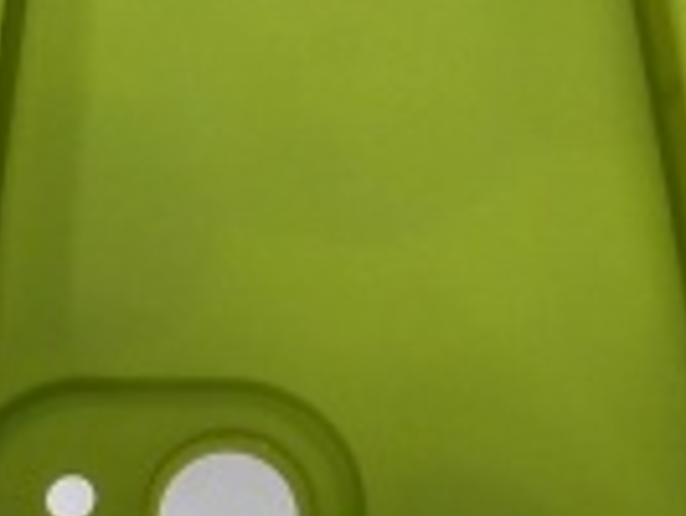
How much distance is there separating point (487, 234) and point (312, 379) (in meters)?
0.022

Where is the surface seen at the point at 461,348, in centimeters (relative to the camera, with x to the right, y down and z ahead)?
(1.0, 0.8, 10.0)

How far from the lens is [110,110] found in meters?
0.107

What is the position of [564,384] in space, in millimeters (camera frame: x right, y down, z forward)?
(19, 11, 99)

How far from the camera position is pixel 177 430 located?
9.3 cm

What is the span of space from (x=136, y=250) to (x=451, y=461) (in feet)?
0.108

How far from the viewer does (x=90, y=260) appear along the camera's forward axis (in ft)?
0.322

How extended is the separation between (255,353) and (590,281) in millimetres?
31

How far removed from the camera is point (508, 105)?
114mm

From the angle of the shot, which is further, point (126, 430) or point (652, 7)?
point (652, 7)

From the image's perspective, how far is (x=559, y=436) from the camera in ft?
0.319

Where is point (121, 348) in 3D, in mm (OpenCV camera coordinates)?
(-19, 8, 95)

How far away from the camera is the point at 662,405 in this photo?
99 mm

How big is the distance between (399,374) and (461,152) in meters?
0.024

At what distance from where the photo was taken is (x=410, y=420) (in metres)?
0.097

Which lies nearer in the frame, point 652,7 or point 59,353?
point 59,353

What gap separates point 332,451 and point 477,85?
0.042 metres

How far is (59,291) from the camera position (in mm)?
96

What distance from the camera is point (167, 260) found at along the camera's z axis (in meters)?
0.099

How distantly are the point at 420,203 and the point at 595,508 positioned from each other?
32mm
